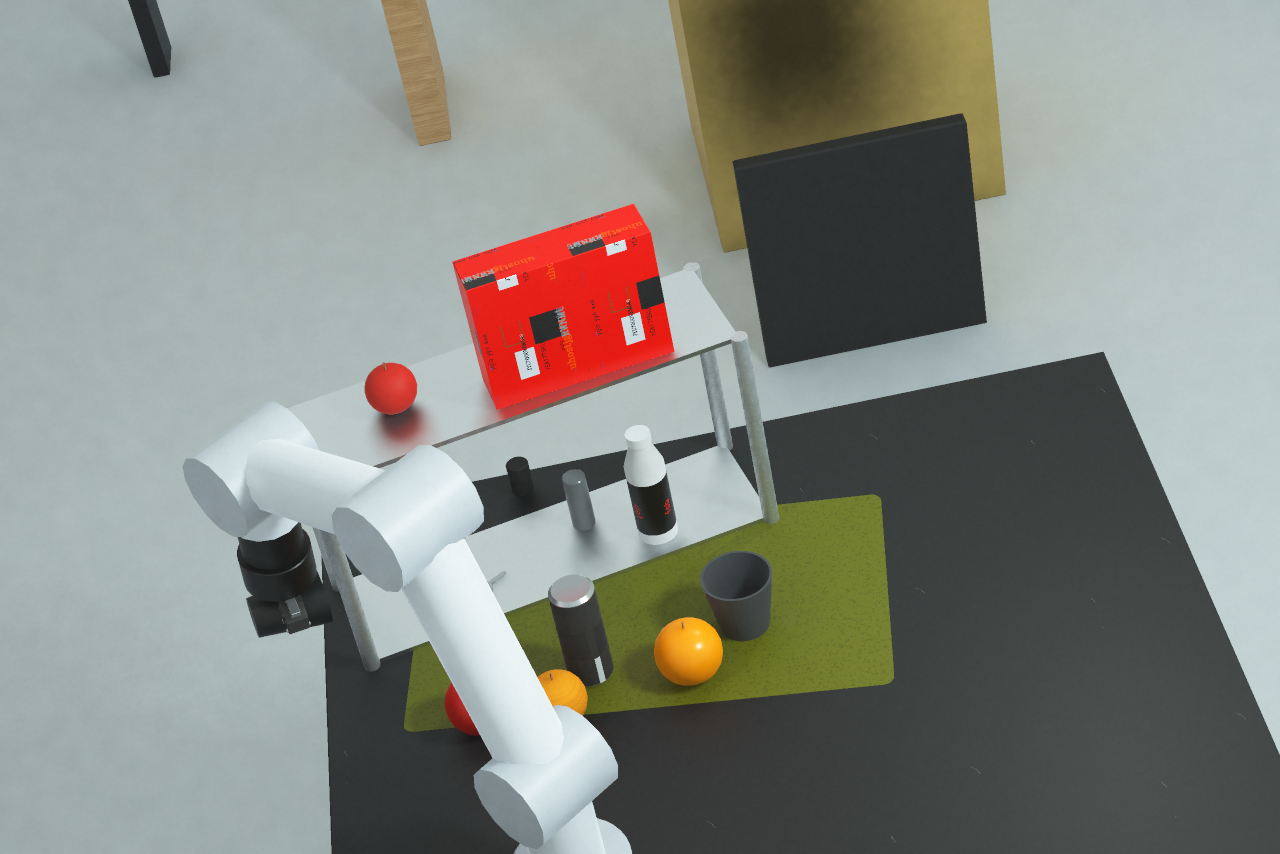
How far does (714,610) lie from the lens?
2.948 meters

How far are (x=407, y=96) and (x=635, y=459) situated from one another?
8.882 feet

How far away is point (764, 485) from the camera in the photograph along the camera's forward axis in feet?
10.095

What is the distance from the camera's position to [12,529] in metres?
4.871

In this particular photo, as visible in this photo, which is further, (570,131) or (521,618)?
(570,131)

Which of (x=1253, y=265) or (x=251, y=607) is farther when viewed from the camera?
(x=1253, y=265)

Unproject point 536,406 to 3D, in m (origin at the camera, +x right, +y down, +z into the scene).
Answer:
(-0.117, -0.023, 2.910)

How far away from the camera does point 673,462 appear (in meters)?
3.226

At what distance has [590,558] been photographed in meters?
3.113

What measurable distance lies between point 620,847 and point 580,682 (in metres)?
0.244

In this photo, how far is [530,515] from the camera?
3193 millimetres

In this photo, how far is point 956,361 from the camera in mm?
4791

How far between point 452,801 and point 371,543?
1.610 ft

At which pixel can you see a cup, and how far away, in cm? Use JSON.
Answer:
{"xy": [739, 593], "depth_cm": 300.0}

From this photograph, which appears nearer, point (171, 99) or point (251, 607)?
point (251, 607)

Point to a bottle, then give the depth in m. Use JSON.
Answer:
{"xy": [649, 488], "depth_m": 3.056}

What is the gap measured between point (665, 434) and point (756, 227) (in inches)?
16.58

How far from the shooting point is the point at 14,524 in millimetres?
4882

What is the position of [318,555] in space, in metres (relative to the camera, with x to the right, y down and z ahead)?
(-0.581, 0.232, 4.666)
